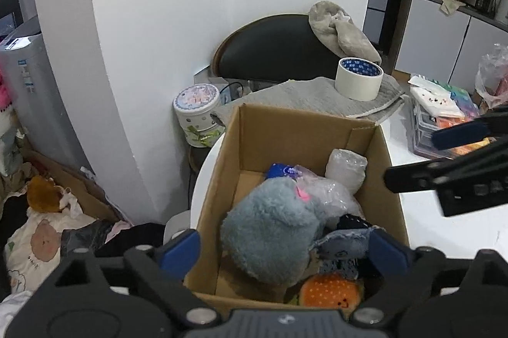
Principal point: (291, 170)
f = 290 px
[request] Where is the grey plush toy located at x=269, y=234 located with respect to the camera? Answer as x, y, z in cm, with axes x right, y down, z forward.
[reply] -1.1, 5.1, 20.2
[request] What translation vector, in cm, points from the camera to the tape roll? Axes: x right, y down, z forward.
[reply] 12.7, -14.9, 46.1
